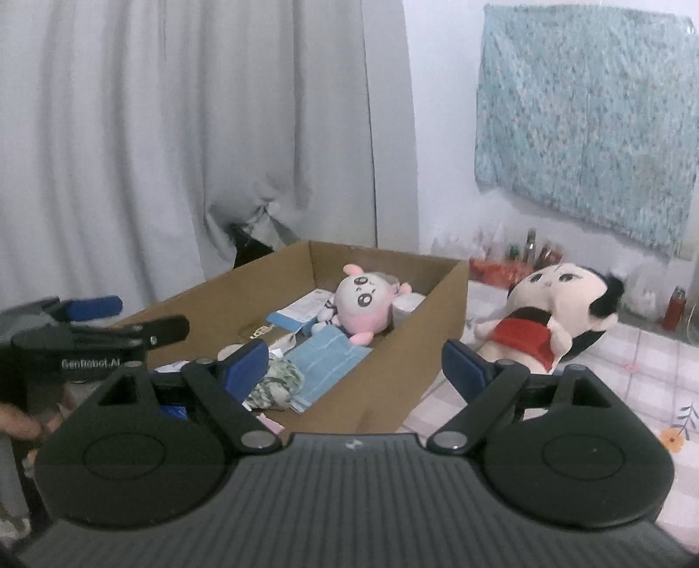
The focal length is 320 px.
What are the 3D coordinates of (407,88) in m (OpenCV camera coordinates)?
(0.220, -0.792, 1.287)

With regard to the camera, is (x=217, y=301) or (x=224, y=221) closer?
(x=217, y=301)

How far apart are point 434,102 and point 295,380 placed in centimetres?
143.2

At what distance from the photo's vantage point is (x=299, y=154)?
1410mm

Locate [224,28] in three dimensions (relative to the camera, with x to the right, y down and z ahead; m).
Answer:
(-0.591, -1.053, 1.058)

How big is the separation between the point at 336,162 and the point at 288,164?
0.225 metres

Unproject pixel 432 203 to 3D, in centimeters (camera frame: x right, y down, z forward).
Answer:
(34.7, -29.8, 149.0)

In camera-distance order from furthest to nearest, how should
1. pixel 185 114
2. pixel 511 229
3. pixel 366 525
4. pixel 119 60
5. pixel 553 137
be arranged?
pixel 511 229 → pixel 553 137 → pixel 185 114 → pixel 119 60 → pixel 366 525

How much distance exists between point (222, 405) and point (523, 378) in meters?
0.079

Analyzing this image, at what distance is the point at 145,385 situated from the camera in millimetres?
71

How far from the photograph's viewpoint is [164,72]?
0.926 m

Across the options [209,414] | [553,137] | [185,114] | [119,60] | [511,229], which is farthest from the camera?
[511,229]

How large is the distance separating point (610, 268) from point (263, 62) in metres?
1.975

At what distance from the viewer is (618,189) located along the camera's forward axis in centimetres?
116.9

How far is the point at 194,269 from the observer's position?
111.7 cm

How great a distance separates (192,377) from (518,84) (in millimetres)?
1813

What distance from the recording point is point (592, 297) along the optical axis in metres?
0.302

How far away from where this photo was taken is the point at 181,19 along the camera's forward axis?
91.2 centimetres

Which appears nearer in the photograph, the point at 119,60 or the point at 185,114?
the point at 119,60

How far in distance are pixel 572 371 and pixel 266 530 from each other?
9.0cm

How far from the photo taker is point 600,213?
1273mm

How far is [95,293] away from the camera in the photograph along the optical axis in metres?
0.835

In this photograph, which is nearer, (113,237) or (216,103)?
(113,237)
